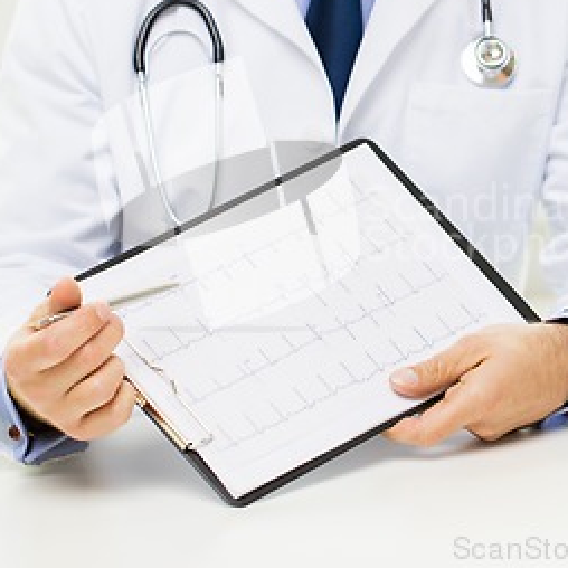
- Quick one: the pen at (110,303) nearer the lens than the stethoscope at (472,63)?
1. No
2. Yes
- 2.
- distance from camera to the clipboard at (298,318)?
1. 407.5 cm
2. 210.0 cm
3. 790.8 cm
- 2.
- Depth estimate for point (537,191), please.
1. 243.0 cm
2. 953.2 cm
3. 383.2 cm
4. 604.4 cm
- 1.
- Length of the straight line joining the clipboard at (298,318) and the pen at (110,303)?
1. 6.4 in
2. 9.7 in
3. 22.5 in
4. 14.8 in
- 1.
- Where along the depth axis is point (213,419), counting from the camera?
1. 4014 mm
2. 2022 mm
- 2.
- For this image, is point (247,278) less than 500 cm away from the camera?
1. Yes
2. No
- 1.
